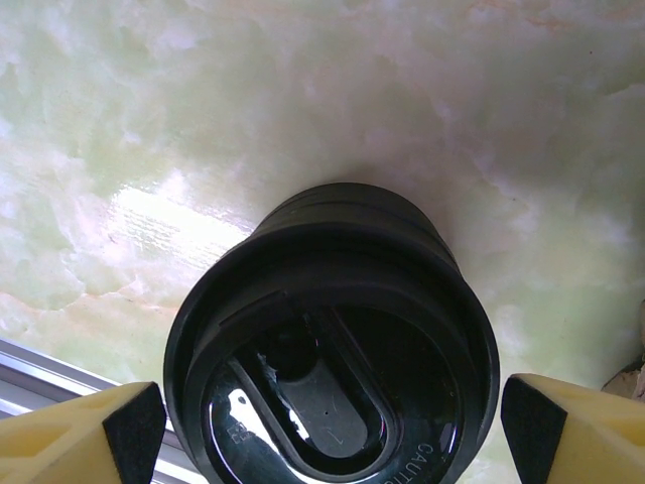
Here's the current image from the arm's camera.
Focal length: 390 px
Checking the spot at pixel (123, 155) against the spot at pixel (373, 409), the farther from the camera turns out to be the spot at pixel (123, 155).
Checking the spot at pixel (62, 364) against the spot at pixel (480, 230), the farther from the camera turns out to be the spot at pixel (62, 364).
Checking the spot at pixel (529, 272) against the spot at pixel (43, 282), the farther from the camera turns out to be the spot at pixel (43, 282).
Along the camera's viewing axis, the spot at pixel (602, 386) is 177 mm out.
